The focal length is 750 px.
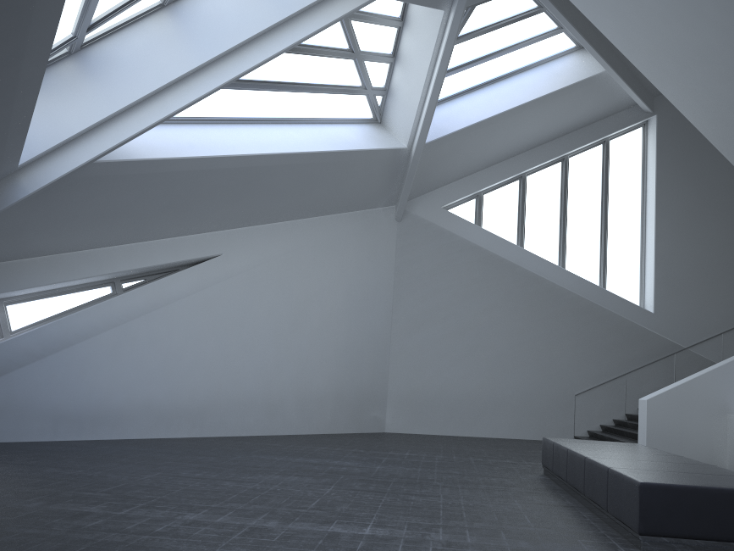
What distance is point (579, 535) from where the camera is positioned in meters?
6.78

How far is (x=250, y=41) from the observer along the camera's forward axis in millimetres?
12211

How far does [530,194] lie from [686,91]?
26.4 ft

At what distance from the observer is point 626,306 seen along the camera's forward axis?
21.1 meters

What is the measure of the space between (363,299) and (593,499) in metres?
11.3

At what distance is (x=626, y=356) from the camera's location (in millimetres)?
20905

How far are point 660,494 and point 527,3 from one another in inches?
573

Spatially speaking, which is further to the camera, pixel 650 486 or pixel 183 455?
pixel 183 455

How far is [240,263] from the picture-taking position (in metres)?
15.6

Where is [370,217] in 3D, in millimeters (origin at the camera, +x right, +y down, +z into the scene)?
(88, -1481, 19224)

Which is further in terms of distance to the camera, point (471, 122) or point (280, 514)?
point (471, 122)

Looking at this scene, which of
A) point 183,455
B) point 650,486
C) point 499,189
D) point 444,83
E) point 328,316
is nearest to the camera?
point 650,486

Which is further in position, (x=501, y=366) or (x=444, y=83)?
(x=501, y=366)

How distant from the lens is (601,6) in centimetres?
1341

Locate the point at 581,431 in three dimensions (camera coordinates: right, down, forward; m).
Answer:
(5.85, 4.27, 20.38)

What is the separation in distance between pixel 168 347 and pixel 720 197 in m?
16.7

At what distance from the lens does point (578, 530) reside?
7039 millimetres

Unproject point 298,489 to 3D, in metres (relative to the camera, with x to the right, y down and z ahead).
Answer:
(-0.78, 2.44, 8.53)

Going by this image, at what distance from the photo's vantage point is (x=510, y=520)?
24.0 feet

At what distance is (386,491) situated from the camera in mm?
8826

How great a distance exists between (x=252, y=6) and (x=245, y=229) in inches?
205

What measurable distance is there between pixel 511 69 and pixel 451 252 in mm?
5046

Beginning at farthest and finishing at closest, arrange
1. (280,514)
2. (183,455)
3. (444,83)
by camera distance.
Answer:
(444,83), (183,455), (280,514)
